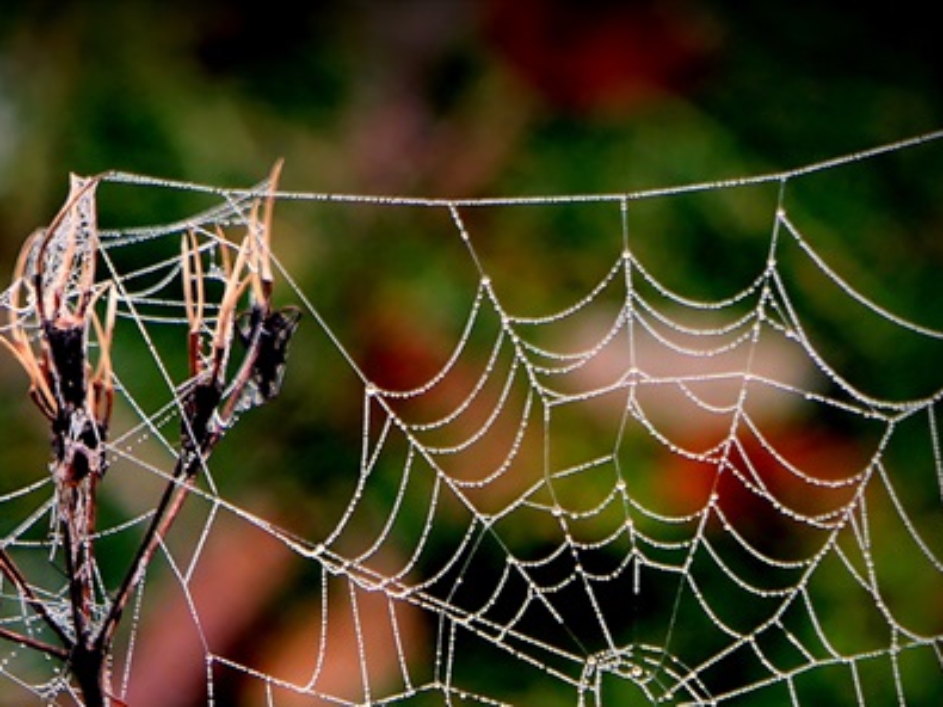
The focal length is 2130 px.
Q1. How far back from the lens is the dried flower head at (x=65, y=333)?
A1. 21.7 centimetres.

